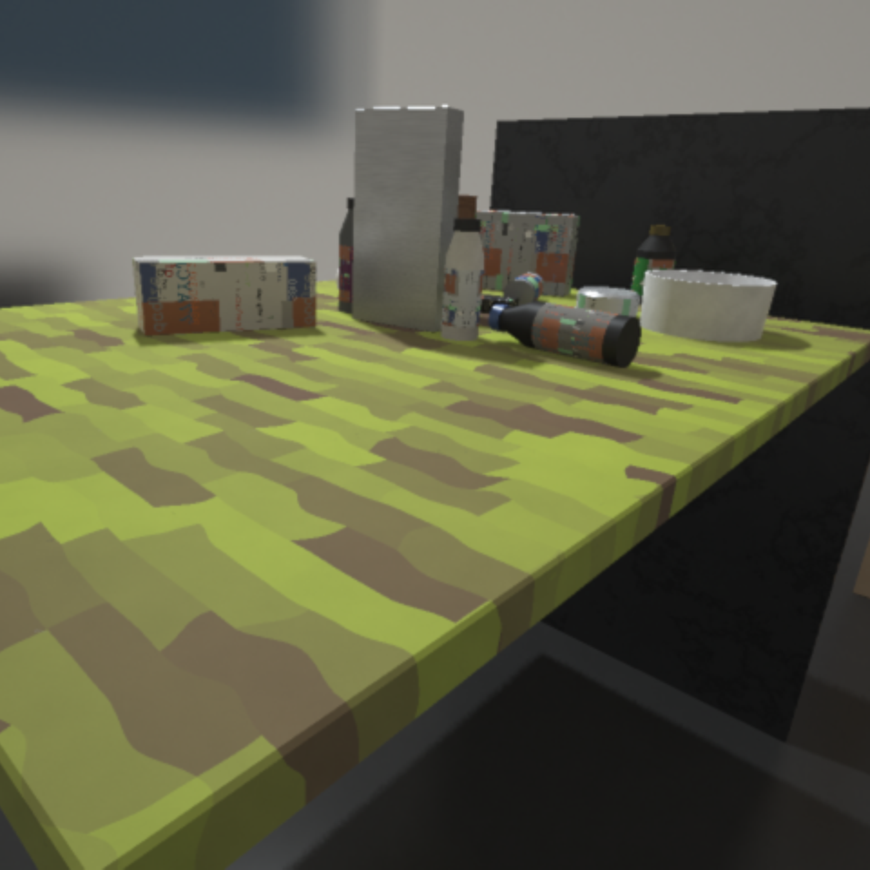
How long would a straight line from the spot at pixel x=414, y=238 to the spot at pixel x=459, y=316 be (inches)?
4.3
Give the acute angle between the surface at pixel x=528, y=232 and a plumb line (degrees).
0
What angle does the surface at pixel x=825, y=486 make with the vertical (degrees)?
0
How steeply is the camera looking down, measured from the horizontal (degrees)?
20
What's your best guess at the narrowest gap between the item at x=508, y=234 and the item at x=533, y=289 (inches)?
1.9
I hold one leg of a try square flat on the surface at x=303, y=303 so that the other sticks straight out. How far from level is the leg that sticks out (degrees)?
0
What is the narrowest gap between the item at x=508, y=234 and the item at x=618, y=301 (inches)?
5.1
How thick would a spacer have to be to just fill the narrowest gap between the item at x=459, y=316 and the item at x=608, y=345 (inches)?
0.5
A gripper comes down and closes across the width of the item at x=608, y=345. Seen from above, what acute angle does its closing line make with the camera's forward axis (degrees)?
42
